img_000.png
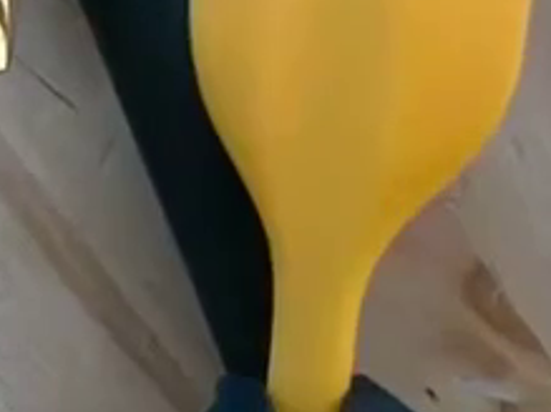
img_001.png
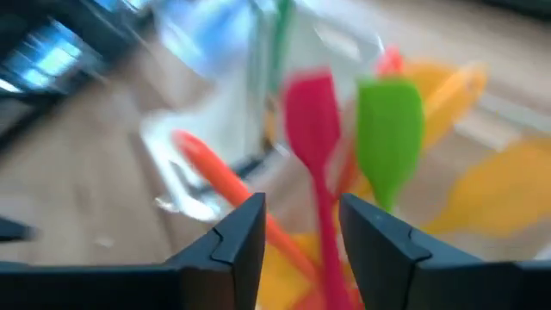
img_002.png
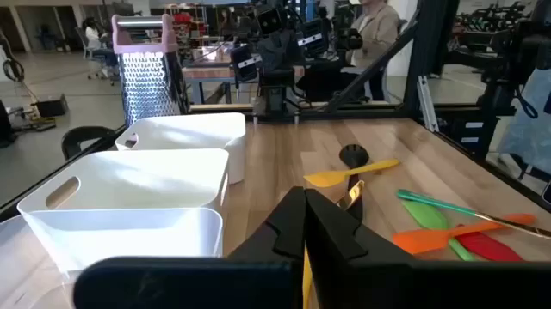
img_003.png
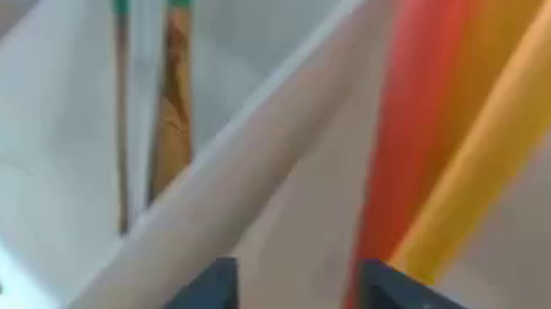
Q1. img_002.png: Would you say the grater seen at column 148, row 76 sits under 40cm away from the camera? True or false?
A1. False

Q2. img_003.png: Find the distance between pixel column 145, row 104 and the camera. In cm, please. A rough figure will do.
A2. 22cm

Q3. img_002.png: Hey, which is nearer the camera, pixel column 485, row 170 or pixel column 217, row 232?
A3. Pixel column 217, row 232

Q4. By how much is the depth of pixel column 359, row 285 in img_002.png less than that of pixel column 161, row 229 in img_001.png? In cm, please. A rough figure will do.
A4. 24cm

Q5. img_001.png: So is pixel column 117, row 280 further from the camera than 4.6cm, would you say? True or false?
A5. False

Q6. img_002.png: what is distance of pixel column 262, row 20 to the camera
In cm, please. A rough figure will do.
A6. 53cm

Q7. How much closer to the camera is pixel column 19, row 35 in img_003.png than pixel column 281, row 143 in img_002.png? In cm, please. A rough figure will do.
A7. 37cm

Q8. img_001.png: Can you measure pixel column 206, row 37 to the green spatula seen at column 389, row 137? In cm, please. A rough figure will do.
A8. 34cm

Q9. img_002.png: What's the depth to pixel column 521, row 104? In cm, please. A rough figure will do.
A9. 82cm

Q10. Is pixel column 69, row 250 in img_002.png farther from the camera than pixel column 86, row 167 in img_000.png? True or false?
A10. True

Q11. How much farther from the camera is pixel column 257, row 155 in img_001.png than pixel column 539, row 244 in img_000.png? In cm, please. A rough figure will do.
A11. 16cm

